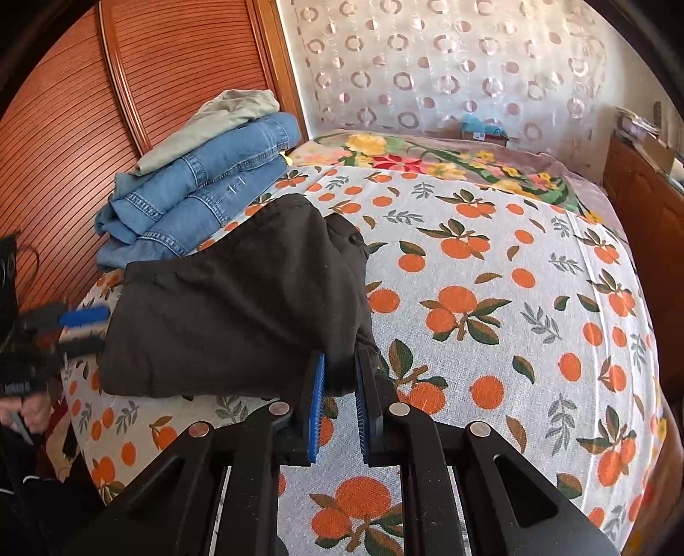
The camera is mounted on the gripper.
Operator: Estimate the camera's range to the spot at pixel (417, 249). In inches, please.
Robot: 8.6
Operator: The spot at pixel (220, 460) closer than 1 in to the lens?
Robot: no
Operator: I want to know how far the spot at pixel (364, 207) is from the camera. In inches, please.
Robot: 10.7
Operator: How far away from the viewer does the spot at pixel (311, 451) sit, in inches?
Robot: 2.8
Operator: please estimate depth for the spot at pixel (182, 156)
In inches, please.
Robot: 9.6
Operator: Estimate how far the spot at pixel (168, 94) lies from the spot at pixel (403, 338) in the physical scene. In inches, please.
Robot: 39.8
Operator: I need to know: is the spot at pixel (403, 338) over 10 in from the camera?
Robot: no
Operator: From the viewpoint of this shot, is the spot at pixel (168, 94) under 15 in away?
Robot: no
